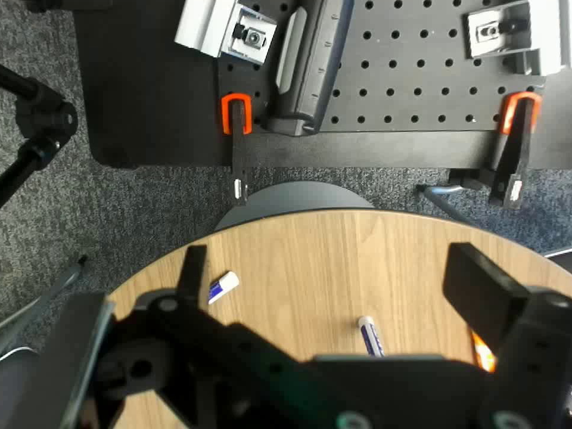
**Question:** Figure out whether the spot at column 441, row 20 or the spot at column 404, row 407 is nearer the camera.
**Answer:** Should be the spot at column 404, row 407.

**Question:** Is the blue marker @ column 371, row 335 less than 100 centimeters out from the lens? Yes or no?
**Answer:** yes

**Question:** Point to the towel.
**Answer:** I can't see the towel here.

